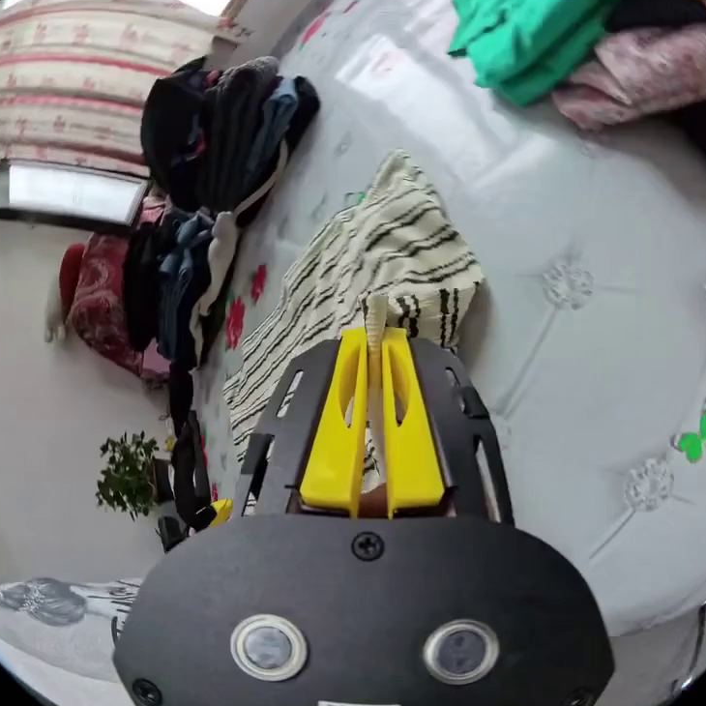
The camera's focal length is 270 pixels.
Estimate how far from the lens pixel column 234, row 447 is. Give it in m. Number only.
0.536
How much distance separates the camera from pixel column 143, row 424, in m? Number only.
1.229
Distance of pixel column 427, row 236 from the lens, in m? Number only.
0.189
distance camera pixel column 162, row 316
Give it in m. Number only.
0.628
